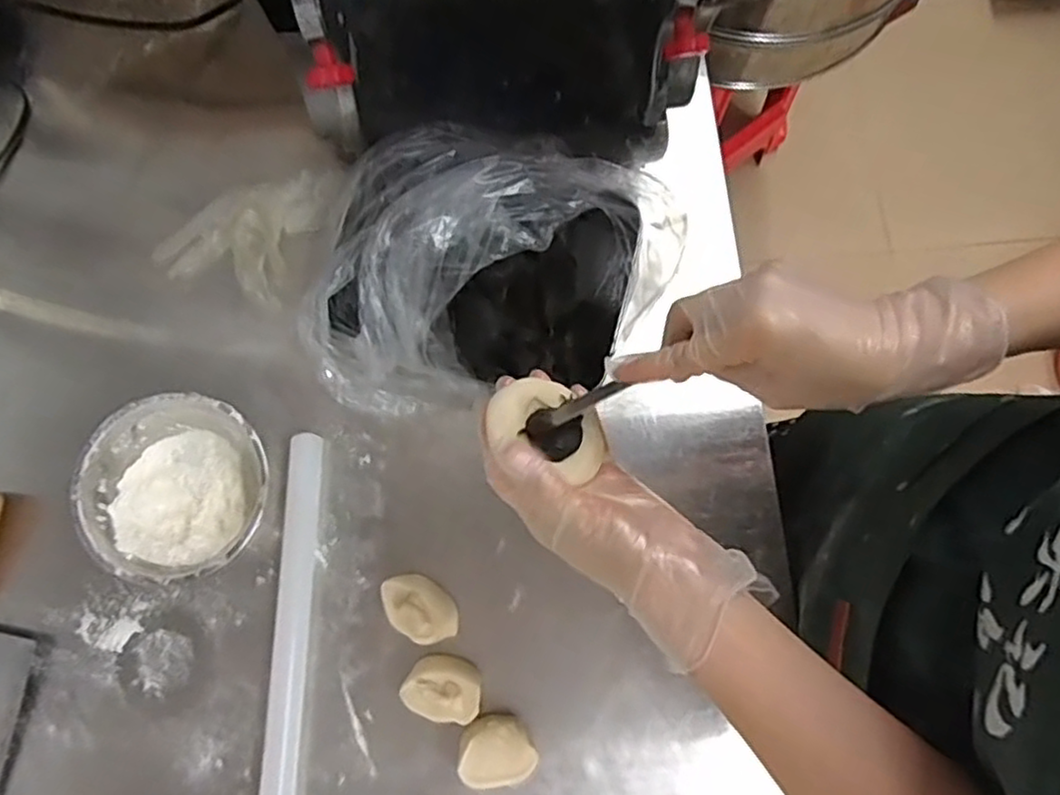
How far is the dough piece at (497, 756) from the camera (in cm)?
53.4
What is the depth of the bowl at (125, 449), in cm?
56.6
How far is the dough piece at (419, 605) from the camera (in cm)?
55.5
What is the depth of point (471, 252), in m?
0.504
